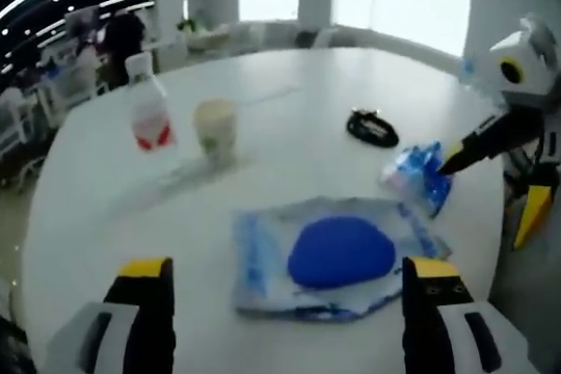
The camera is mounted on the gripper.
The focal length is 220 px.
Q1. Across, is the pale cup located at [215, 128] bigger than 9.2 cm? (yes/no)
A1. No

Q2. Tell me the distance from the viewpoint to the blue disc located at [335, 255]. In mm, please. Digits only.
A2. 195

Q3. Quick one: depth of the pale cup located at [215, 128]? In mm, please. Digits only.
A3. 268

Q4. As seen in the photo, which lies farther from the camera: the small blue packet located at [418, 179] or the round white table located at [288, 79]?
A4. round white table

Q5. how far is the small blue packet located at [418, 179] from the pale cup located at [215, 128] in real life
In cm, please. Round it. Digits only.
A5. 27

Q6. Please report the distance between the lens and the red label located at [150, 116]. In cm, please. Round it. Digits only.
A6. 21

